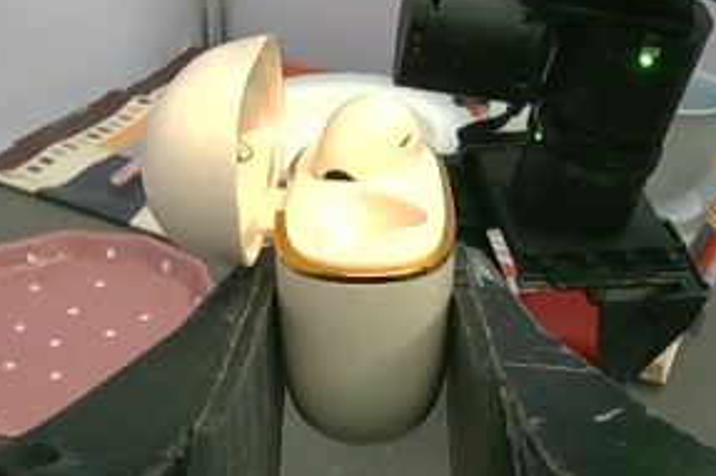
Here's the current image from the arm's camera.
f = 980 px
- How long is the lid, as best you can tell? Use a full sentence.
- The real-world length of the lid comes to approximately 1.1 inches.
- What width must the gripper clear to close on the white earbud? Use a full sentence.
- The true width of the white earbud is 0.6 inches.
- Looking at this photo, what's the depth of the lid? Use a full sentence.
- The photo places the lid at a depth of 4.4 inches.
